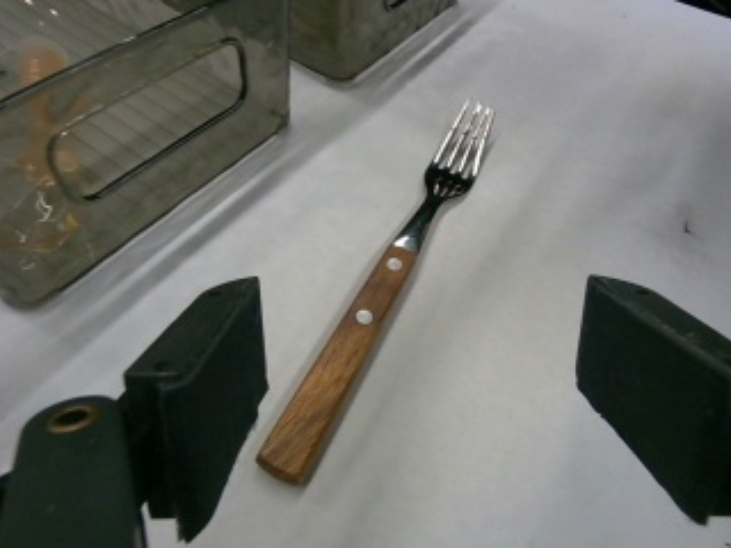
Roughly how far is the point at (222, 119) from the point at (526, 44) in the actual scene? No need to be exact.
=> 23 cm
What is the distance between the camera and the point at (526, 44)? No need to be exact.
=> 33 cm
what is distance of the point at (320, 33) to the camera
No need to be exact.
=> 26 cm
